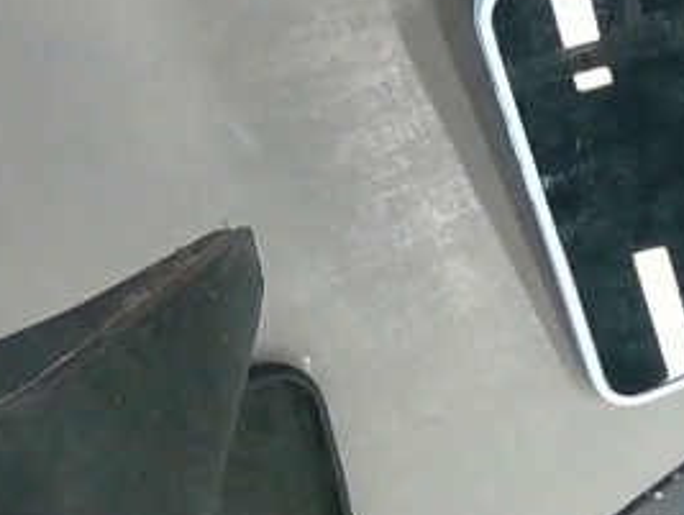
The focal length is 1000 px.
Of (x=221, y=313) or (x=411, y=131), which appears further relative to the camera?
(x=411, y=131)

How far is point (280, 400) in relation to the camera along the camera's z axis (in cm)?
30.0

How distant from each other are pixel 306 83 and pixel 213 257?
0.167 metres

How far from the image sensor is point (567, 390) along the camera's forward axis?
333 mm

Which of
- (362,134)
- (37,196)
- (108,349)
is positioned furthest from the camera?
(362,134)

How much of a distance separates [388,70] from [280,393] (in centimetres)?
9.9

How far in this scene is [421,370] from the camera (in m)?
0.316

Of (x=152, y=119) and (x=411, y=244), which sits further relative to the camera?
(x=411, y=244)

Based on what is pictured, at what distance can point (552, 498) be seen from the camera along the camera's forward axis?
1.101ft

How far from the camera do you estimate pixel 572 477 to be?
33.7 cm

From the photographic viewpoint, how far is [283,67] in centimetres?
29.2

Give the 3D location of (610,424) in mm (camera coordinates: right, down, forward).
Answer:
(91, 57, 340)

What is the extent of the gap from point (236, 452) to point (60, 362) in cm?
19.9

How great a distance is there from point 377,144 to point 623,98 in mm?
75

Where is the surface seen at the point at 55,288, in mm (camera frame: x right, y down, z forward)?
(-73, 7, 282)

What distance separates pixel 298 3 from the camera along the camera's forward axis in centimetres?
29.1

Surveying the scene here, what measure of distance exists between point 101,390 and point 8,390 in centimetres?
1.2

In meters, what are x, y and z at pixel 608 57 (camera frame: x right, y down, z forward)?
(0.078, -0.058, 0.283)

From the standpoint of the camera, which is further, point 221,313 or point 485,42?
point 485,42

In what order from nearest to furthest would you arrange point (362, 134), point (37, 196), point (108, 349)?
point (108, 349) → point (37, 196) → point (362, 134)

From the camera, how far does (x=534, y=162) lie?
0.967ft

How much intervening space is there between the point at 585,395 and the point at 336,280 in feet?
0.317

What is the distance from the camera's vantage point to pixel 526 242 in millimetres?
322
